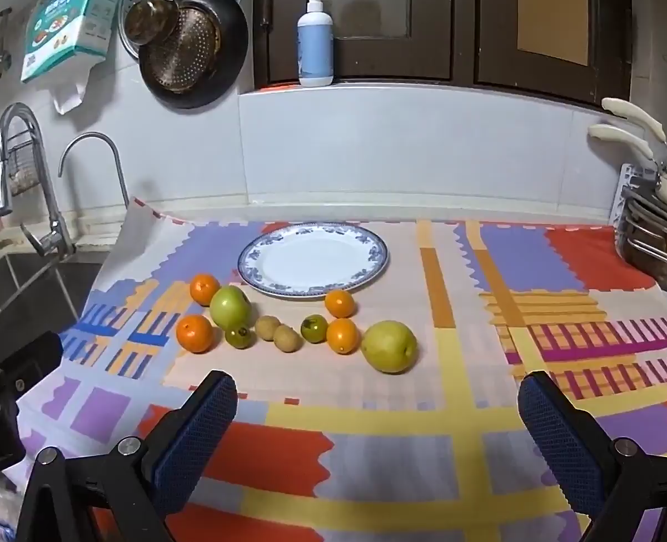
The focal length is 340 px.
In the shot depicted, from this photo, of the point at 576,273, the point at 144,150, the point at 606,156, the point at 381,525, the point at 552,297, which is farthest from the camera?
the point at 144,150

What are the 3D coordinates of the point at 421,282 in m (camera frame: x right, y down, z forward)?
(0.113, 0.015, 0.433)

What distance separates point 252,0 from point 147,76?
22.5cm

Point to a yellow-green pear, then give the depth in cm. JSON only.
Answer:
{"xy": [389, 346], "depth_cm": 28.8}

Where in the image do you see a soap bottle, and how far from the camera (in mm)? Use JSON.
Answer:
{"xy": [315, 41], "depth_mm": 457}

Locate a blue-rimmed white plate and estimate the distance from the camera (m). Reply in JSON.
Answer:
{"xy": [378, 244], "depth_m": 0.506}

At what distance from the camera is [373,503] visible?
19.7 cm

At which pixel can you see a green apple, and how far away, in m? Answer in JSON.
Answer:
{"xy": [229, 306], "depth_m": 0.350}

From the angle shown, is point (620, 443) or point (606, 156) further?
point (606, 156)

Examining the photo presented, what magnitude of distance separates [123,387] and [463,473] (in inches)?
12.92

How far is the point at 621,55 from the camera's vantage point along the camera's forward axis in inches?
15.32

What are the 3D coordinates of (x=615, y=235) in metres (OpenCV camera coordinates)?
(0.522, -0.067, 0.479)

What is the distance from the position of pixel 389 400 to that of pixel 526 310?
0.701 ft

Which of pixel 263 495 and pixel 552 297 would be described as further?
pixel 552 297

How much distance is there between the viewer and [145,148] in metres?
0.580

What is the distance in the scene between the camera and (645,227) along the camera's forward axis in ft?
1.222

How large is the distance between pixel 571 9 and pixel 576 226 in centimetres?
43.8

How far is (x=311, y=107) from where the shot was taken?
512 millimetres

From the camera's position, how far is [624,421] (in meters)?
0.205

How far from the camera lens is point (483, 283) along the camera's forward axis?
16.58 inches

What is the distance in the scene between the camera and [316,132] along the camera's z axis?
20.99 inches
